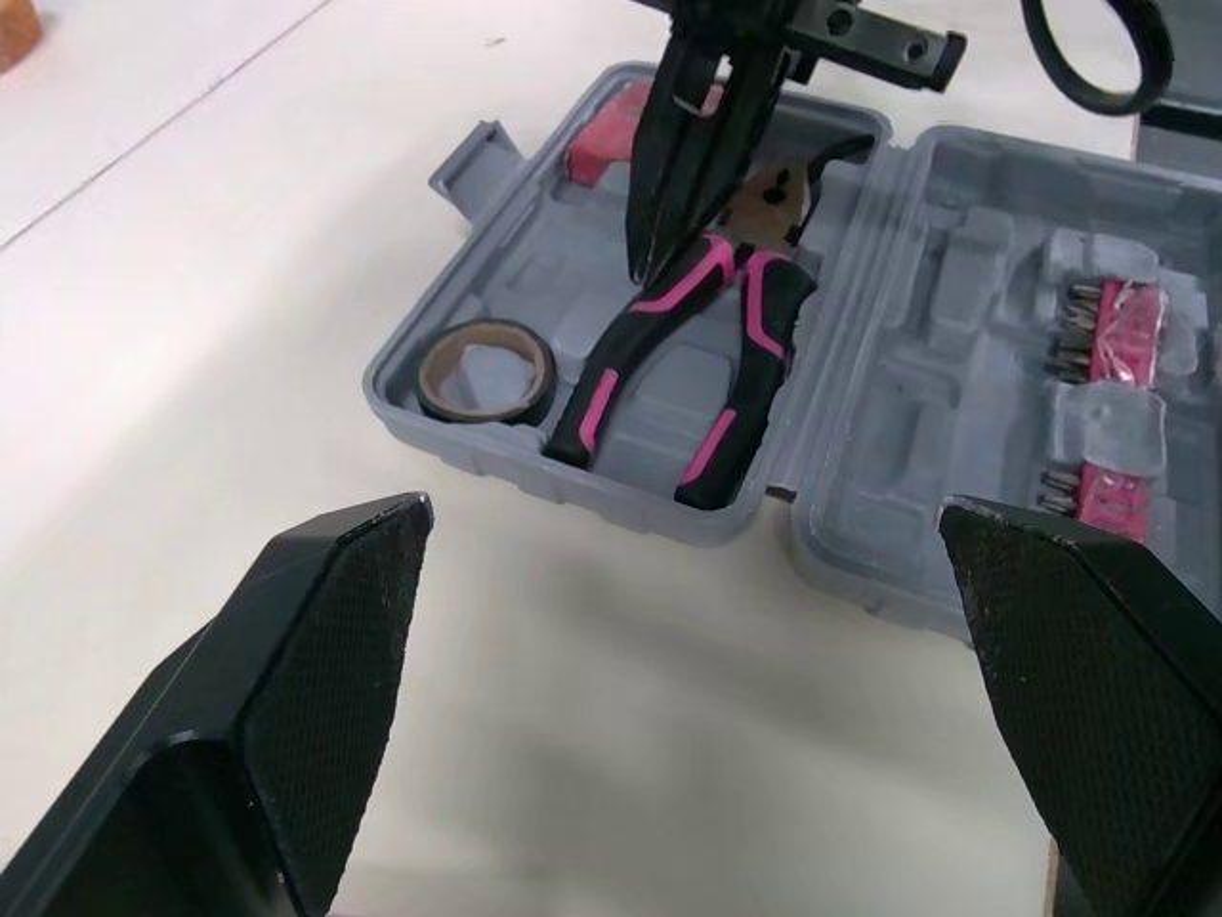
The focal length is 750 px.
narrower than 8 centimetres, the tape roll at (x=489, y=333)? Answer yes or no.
yes
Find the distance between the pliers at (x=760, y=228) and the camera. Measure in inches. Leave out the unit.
10.1
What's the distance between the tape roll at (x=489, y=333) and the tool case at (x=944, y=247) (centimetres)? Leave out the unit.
15.7
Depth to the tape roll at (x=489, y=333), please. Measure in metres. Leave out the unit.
0.238
